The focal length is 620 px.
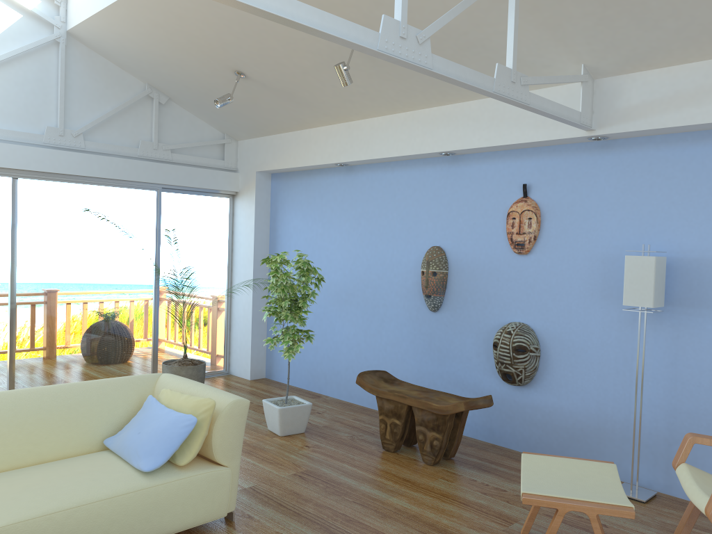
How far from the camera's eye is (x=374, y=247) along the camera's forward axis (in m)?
5.51

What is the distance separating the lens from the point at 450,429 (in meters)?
4.09

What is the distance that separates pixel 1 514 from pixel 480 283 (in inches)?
133

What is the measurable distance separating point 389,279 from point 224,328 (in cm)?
229

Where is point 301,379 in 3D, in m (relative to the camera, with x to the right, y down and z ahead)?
(-0.55, 1.14, 6.24)

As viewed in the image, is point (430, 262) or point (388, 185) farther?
point (388, 185)

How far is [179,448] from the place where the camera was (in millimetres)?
3021

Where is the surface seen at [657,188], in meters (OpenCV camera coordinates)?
(1.86, -0.48, 3.81)

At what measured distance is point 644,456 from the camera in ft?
12.7

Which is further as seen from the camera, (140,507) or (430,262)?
(430,262)

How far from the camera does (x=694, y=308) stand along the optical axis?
3662 millimetres

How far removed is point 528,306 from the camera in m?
4.43

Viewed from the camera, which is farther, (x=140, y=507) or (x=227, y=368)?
(x=227, y=368)

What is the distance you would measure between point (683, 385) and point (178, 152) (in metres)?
4.92

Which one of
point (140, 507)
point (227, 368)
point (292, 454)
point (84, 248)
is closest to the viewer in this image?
point (140, 507)

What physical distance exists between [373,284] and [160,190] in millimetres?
2344

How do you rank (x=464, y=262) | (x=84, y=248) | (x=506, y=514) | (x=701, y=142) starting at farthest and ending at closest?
(x=84, y=248) > (x=464, y=262) > (x=701, y=142) > (x=506, y=514)

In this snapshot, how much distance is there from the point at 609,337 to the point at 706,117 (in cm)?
145

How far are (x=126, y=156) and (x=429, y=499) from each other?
4.18 metres

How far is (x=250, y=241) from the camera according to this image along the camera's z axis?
6517mm

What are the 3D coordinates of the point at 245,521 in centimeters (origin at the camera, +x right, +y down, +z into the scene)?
(-58, 132, 321)

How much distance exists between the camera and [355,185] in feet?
18.6

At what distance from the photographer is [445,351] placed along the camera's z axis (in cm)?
496
